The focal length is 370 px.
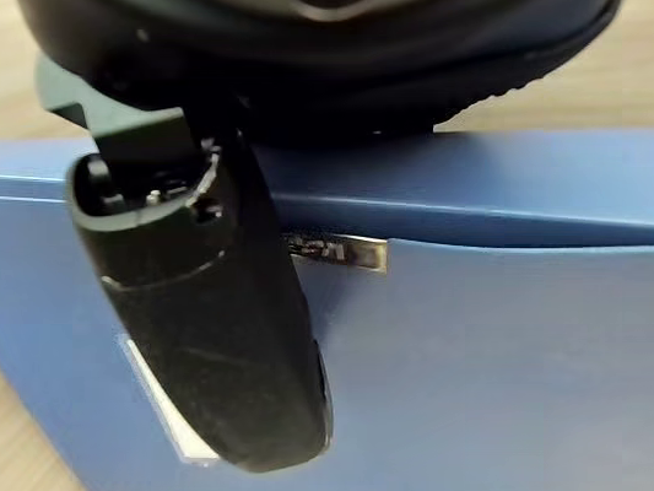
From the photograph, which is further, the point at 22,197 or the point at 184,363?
the point at 22,197

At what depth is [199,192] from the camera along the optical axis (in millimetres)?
52

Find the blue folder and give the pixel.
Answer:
(504, 350)

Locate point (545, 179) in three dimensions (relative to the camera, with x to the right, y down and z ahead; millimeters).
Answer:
(53, -16, 93)

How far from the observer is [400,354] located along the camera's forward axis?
0.104 meters

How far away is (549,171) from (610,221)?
19 millimetres

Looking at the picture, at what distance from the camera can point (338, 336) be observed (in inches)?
4.03

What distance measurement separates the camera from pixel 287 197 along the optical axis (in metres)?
0.083

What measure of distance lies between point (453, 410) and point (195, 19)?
11.5cm

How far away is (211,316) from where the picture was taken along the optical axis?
6.1 cm

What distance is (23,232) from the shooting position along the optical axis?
10.6 centimetres

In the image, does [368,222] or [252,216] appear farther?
[368,222]

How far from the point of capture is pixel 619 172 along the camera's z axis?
99 mm

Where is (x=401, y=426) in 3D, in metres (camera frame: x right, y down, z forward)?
(0.023, 0.057, 0.121)

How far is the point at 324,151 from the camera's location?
9.5cm

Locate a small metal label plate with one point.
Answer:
(333,251)

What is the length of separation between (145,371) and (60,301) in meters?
0.037

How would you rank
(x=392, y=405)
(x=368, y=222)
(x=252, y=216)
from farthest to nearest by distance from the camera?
(x=392, y=405) > (x=368, y=222) > (x=252, y=216)

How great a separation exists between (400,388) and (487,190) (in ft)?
0.201
